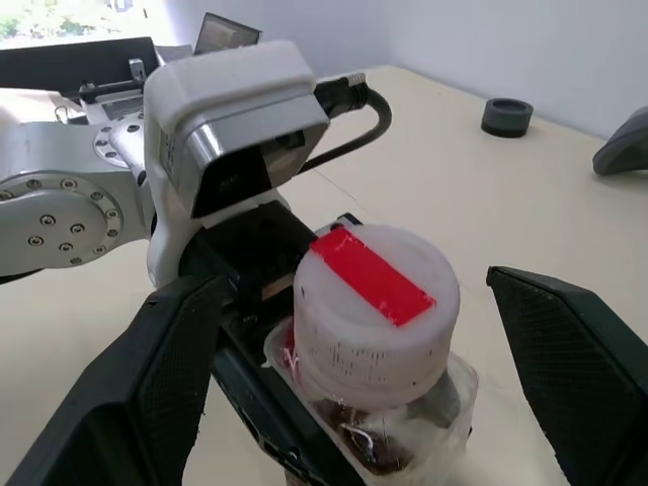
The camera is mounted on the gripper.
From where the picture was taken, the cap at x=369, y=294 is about 9.6 centimetres away.
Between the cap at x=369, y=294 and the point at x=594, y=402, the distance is 4.7 centimetres.
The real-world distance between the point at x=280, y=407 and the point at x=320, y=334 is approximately 3.0 centimetres.
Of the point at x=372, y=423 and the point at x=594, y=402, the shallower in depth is the point at x=594, y=402.
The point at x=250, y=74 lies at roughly 10.2 centimetres from the camera.
